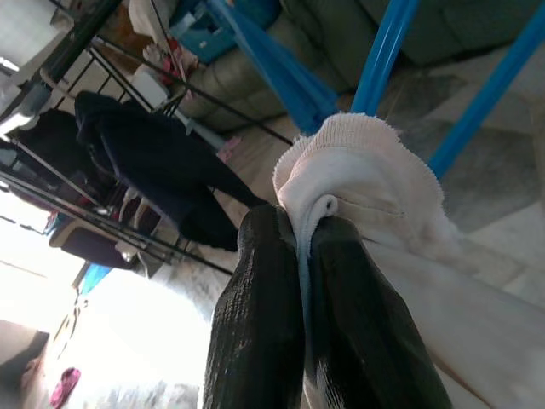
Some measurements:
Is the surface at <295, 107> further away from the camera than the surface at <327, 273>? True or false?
True.
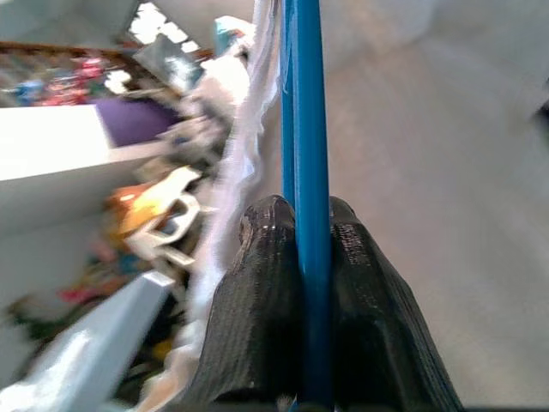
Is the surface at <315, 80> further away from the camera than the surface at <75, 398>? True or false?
False.
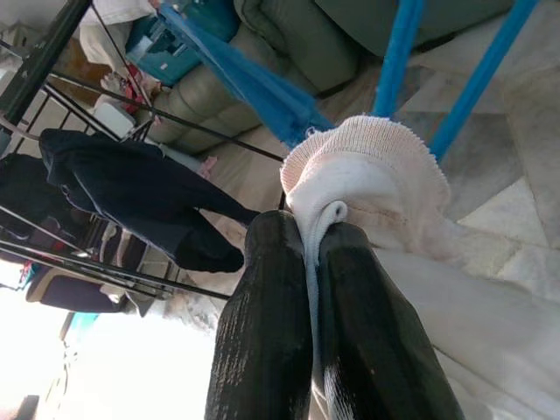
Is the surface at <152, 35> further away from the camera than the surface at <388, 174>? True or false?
True.
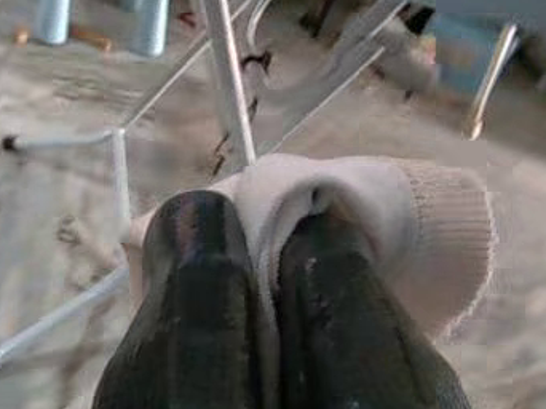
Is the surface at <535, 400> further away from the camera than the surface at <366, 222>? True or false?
True.
